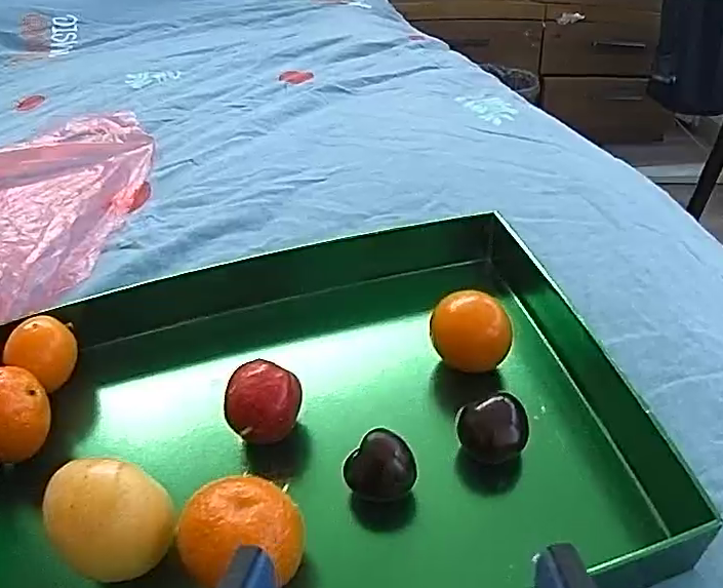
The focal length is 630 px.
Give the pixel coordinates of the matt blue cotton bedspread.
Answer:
(270, 46)

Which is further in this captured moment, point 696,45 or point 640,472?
point 696,45

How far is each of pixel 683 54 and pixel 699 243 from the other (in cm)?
122.3

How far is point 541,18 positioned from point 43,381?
1.554 meters

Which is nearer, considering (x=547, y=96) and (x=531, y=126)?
(x=531, y=126)

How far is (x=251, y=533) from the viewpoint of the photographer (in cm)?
19.6

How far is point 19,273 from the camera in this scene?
353mm

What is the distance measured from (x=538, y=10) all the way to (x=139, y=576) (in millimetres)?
1622

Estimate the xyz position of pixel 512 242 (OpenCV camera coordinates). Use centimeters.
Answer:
(8.0, -2.9, 33.4)

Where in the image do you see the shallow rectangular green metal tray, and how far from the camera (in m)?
(639,416), 0.234 m

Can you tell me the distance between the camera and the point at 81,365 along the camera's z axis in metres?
0.323

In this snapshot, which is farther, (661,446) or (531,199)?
(531,199)

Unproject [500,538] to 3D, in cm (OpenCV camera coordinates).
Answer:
(5.3, 9.3, 22.5)

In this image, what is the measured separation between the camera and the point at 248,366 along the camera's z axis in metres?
0.266

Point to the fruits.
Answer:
(239, 528)

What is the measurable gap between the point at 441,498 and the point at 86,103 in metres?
0.672

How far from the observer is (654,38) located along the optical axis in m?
1.568

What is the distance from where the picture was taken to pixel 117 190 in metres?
0.475

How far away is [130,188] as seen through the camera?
0.478 meters

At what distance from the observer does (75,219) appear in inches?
16.34
